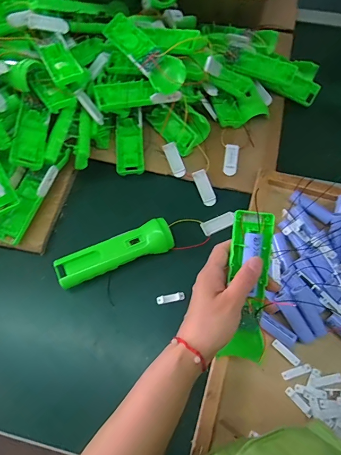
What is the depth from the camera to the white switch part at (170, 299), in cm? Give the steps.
Opposite edges: (156, 301), (185, 295)
Actual size across the view ≈ 4.0 cm
Size in pixels = √((185 - 156)² + (301 - 295)²) = 30 px
Focal length ≈ 330 px
Depth = focal length × actual size / size in pixels = 330 × 4.0 / 30 = 44.0 cm
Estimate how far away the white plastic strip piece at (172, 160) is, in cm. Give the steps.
Opposite edges: (167, 143), (181, 177)
Actual size across the view ≈ 5.9 cm
Size in pixels = √((181 - 167)² + (177 - 143)²) = 37 px
Depth = focal length × actual size / size in pixels = 330 × 5.9 / 37 = 52.6 cm
